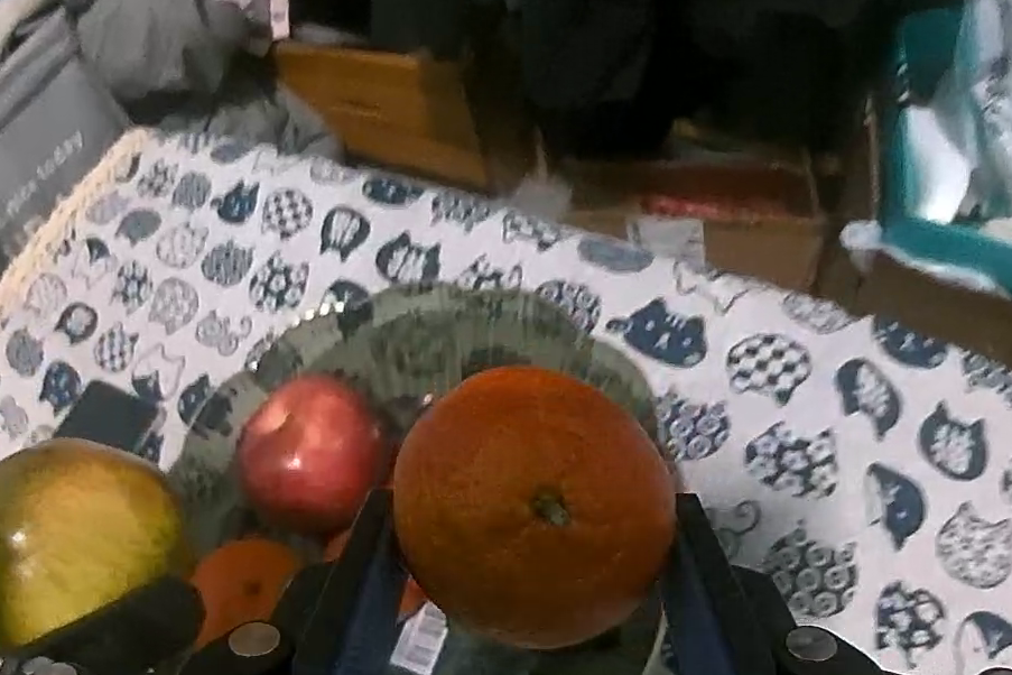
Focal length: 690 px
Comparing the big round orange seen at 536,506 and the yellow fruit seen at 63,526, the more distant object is the yellow fruit.
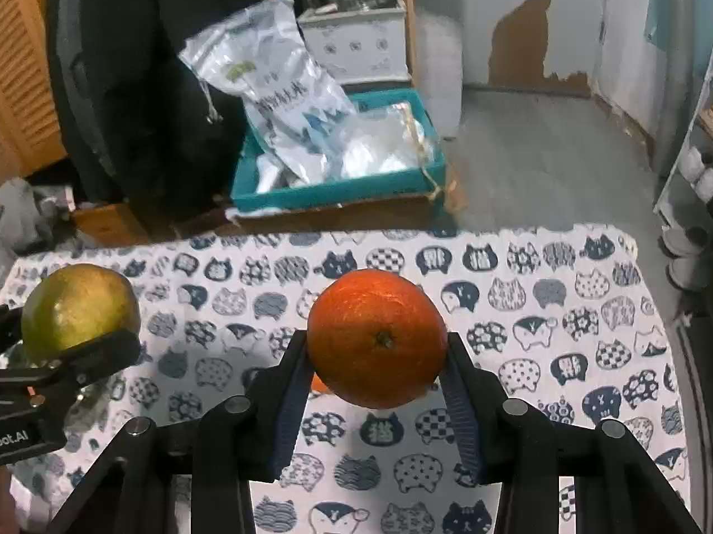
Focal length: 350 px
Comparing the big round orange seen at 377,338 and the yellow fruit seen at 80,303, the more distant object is the yellow fruit.
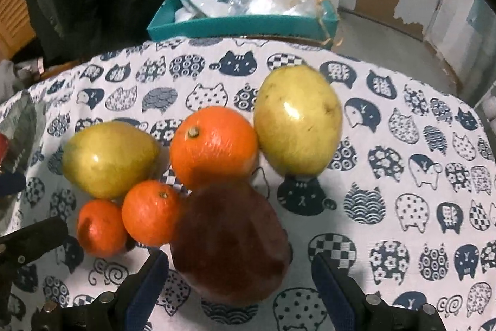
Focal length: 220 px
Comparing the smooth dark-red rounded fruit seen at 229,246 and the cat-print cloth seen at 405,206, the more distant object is the cat-print cloth.
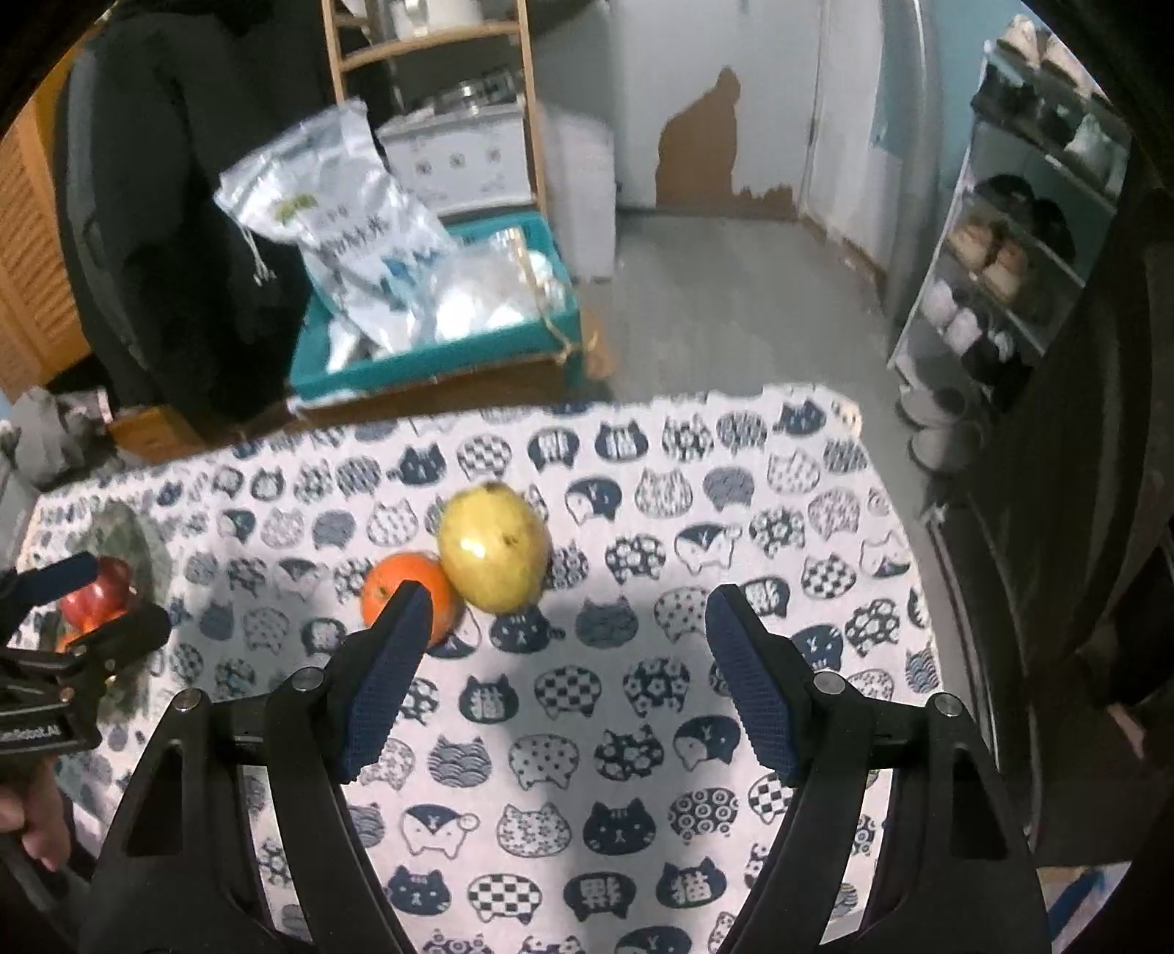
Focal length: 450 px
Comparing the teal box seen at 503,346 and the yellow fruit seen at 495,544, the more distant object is the teal box.
